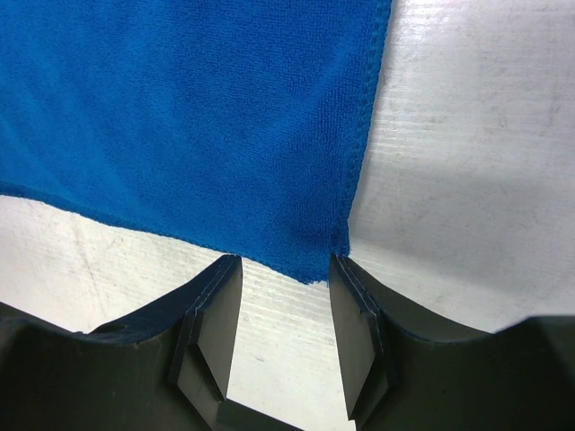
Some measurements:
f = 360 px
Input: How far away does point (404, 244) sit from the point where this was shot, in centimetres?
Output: 16.0 centimetres.
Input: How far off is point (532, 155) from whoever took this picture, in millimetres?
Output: 128 millimetres.
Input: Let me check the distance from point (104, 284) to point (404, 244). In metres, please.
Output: 0.216 metres.
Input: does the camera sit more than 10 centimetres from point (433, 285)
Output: Yep.
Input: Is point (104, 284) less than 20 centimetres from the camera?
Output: Nope.
